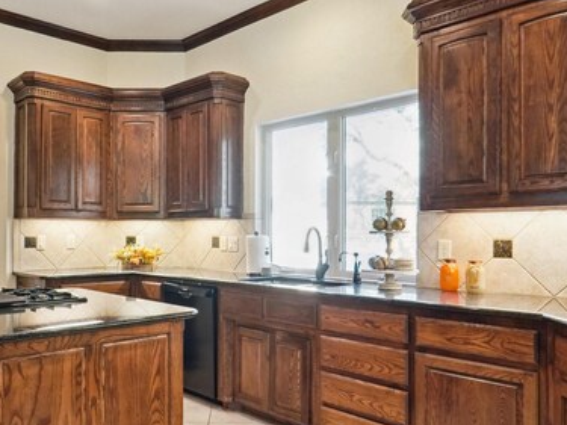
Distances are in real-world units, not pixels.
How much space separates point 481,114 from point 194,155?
7.72 ft

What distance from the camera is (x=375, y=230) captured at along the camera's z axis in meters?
3.27

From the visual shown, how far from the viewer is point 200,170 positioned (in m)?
4.36

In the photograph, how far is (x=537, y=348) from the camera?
2.34 m

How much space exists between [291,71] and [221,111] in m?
0.63

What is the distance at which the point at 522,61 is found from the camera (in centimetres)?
271

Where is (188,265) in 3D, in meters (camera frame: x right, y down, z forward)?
(-0.90, 0.50, 4.88)

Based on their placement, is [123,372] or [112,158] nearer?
[123,372]

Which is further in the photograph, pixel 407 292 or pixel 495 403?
pixel 407 292

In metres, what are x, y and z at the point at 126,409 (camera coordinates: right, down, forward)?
(-0.63, 0.78, 2.04)

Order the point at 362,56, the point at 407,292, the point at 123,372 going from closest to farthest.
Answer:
the point at 123,372 < the point at 407,292 < the point at 362,56

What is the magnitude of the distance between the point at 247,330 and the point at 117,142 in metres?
2.18

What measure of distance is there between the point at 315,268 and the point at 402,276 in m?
0.76

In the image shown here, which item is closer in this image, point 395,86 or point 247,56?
point 395,86

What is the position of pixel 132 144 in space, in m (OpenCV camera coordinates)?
(-1.36, -0.61, 4.64)

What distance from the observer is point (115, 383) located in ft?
6.58

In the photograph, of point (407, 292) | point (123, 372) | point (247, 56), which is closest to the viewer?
point (123, 372)

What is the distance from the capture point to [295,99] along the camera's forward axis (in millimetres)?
4124

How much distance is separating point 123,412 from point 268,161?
2.71 metres

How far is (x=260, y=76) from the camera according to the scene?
173 inches

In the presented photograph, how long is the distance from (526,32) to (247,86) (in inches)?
89.4

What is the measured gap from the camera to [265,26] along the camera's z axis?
172 inches

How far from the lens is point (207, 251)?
4.70 metres
